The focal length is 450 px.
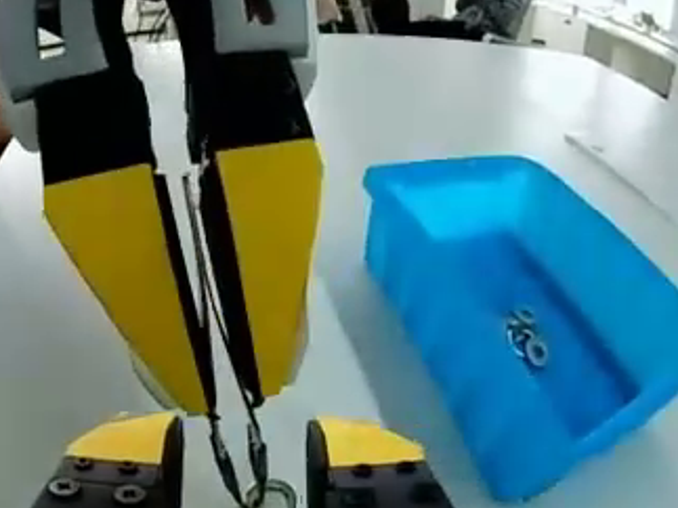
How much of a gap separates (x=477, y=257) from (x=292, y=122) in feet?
0.642

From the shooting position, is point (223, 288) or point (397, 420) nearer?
point (223, 288)

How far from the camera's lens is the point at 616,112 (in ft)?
1.888

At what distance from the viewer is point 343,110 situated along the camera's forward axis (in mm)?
424

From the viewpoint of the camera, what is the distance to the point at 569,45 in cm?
257.5

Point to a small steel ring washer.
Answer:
[271,500]

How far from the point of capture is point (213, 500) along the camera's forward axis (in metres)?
0.132

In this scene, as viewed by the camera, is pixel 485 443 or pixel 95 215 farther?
pixel 485 443

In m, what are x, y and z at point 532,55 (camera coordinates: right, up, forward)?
(0.424, 0.395, 0.802)

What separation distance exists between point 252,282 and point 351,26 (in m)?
2.452

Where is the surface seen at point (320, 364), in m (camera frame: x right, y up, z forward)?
(-0.007, -0.047, 0.187)

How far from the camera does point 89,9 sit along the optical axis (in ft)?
0.238

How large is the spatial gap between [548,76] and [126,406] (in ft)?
2.558

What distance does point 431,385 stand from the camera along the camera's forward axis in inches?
7.26

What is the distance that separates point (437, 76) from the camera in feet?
1.847

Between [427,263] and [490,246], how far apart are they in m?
0.102

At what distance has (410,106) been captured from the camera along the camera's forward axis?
17.78 inches

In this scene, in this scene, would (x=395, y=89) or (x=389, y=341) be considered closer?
(x=389, y=341)
